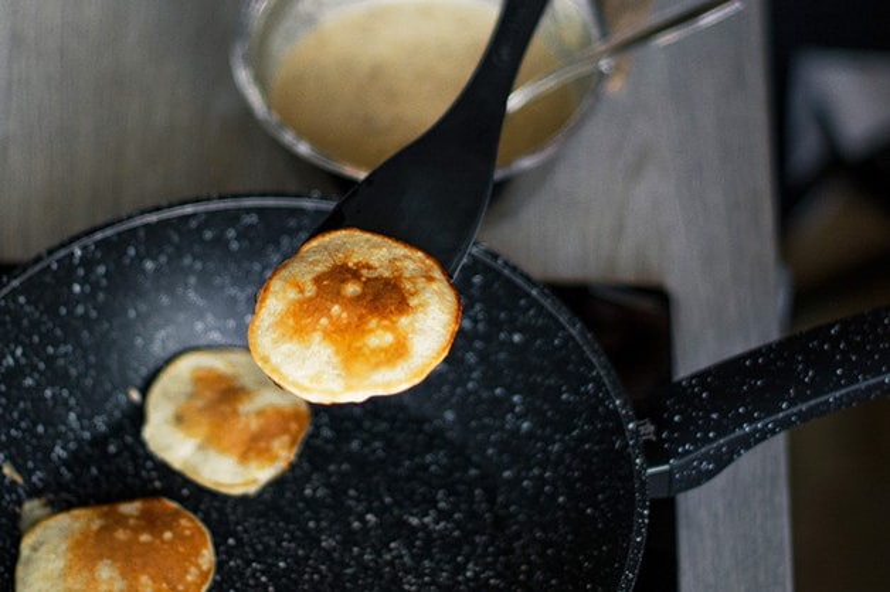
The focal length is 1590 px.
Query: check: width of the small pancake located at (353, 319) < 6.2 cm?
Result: nope
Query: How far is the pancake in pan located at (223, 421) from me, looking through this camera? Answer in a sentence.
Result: It's roughly 79.3 cm from the lens.
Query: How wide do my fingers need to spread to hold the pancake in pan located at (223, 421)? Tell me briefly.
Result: roughly 8.0 cm
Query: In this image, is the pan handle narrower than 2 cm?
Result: nope
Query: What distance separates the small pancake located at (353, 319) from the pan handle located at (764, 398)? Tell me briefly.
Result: Looks like 18.1 cm.
